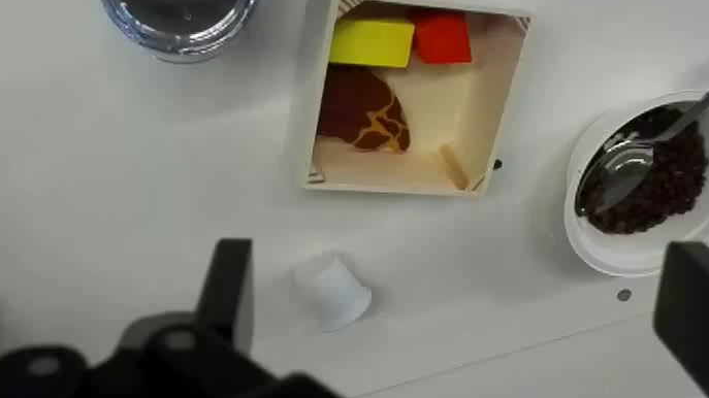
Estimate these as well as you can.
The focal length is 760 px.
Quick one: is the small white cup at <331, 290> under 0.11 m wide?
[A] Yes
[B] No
A
